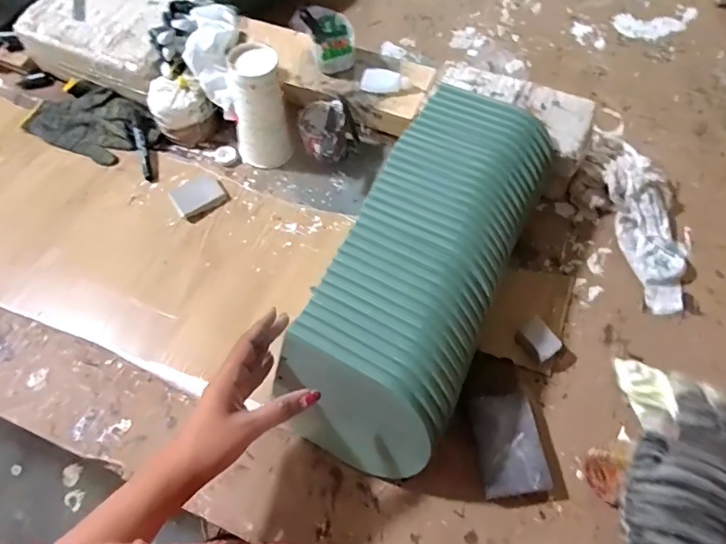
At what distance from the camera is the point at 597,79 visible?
32.27 inches

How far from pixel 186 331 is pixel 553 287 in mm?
473

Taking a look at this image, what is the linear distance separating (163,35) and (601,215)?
66.7 cm

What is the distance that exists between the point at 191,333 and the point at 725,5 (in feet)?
3.444

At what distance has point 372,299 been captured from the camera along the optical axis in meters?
0.508

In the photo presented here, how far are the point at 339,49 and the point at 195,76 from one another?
20.8 cm

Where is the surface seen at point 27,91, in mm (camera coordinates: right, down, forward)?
(-599, -324, 900)

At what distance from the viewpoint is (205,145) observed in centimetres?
81.4

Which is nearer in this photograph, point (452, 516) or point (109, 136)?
point (452, 516)

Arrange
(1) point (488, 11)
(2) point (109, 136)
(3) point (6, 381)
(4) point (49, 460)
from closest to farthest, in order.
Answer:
1. (3) point (6, 381)
2. (2) point (109, 136)
3. (1) point (488, 11)
4. (4) point (49, 460)

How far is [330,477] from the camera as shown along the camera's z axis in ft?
1.813

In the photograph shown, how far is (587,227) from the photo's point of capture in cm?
70.3

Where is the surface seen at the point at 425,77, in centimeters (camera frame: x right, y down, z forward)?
(9.6, -29.9, 76.5)

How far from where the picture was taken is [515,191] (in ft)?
1.926

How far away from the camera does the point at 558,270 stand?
0.674m

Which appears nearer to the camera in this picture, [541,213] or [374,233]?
[374,233]

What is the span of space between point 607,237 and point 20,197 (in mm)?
876

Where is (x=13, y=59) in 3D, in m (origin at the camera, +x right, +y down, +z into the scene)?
(-0.615, -0.375, 0.883)

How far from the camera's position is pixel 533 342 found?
0.600 meters

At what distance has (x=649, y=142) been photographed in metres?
0.773

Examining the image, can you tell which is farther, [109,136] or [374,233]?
[109,136]

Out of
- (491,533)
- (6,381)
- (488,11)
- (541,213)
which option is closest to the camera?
(491,533)

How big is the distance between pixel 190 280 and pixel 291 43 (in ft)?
1.395
